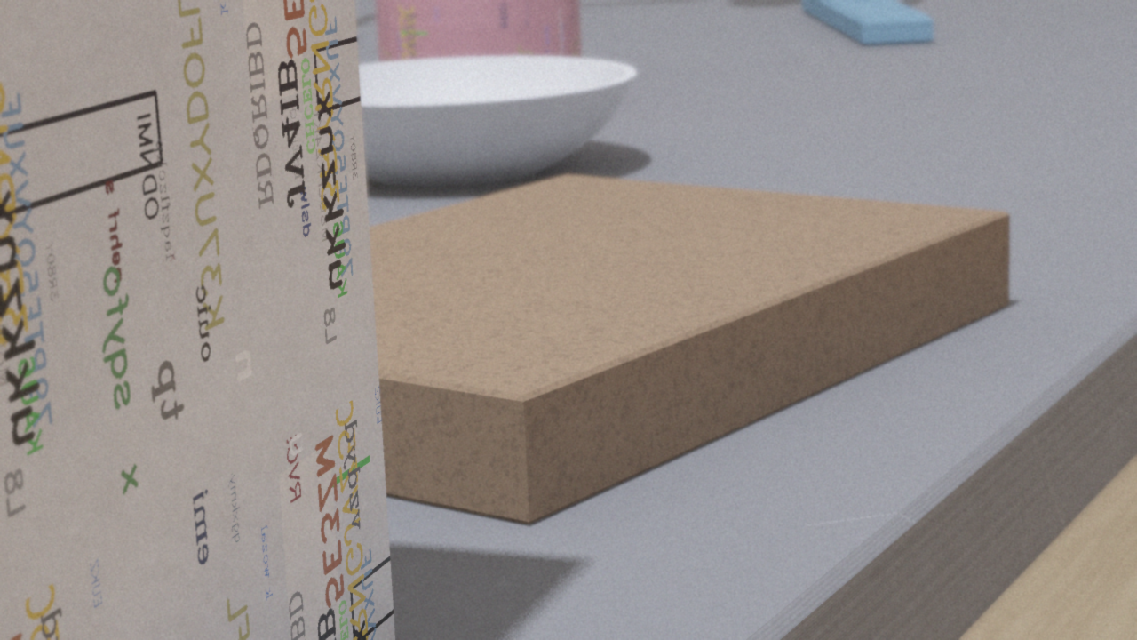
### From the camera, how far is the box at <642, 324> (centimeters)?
37

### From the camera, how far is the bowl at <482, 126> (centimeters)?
60

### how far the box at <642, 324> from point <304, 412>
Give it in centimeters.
12

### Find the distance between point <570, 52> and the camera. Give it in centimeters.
78

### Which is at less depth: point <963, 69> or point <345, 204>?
point <345, 204>

